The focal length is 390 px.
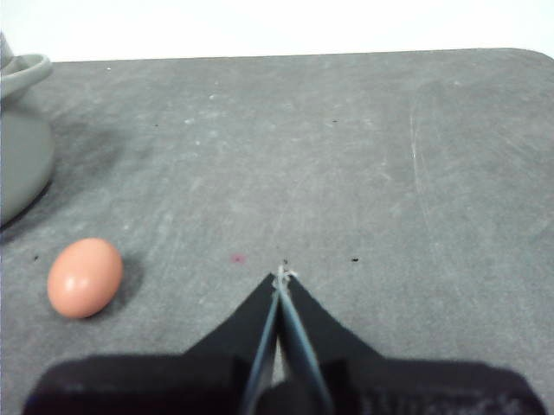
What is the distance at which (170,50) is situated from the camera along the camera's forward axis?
705 mm

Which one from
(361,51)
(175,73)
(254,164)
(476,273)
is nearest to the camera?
(476,273)

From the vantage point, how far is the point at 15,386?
0.22 metres

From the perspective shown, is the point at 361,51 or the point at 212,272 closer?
the point at 212,272

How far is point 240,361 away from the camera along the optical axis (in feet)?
0.20

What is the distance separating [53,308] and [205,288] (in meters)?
0.10

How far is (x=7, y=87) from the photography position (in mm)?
280

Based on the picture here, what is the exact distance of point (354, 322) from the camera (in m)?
0.25

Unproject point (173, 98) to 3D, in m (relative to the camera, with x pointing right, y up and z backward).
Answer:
(-0.158, 0.154, -0.559)

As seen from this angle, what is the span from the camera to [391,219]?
32.9cm

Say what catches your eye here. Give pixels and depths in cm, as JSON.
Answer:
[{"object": "pot", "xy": [18, 147], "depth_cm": 31.7}]

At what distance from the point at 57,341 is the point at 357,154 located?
0.31 m

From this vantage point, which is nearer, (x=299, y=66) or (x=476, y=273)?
(x=476, y=273)

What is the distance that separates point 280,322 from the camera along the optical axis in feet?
0.38

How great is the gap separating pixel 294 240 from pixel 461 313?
5.03 inches

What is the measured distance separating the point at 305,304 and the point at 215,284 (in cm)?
18.4

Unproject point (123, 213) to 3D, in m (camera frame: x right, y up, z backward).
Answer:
(-0.142, -0.007, -0.346)

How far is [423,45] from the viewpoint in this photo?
0.69 metres
